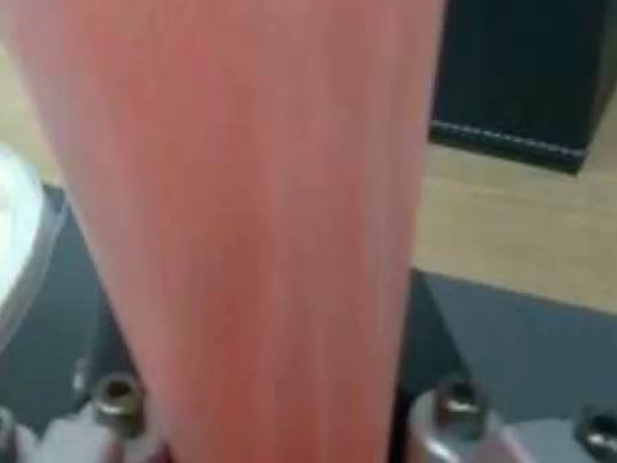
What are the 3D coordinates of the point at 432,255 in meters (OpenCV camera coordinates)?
(0.049, 0.008, 0.284)

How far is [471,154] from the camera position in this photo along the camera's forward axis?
345mm

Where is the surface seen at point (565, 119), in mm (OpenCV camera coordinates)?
(113, -37, 323)

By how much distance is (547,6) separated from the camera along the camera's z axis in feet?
1.023

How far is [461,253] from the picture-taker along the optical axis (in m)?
0.284

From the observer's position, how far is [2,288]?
150 millimetres

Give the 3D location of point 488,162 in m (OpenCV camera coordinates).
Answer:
(0.084, -0.024, 0.339)

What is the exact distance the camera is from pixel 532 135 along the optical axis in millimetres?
333

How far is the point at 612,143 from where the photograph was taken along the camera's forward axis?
1.130 feet

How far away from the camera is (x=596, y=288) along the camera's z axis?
0.265 metres

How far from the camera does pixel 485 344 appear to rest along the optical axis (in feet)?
0.788

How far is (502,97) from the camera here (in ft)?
1.093
